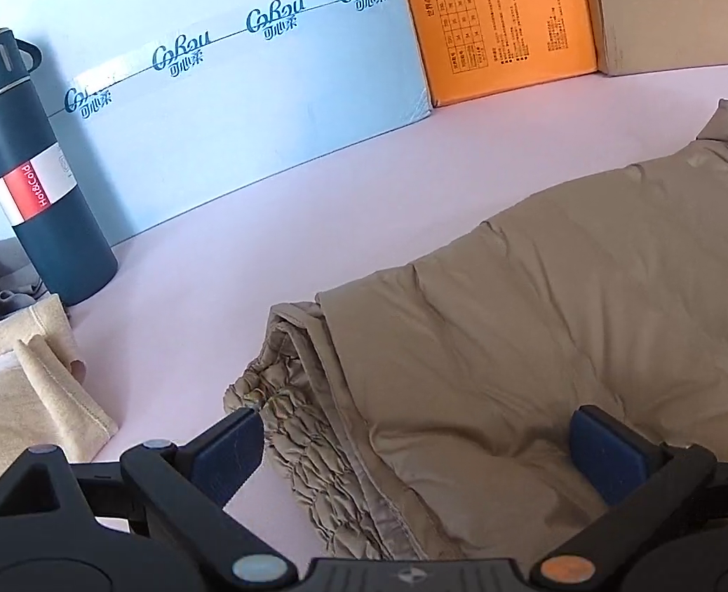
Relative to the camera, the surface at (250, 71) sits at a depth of seventeen inches.
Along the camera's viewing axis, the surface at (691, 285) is seven inches out.
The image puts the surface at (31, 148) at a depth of thirteen inches.
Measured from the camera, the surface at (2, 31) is eleven inches away.
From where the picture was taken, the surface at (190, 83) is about seventeen inches away.
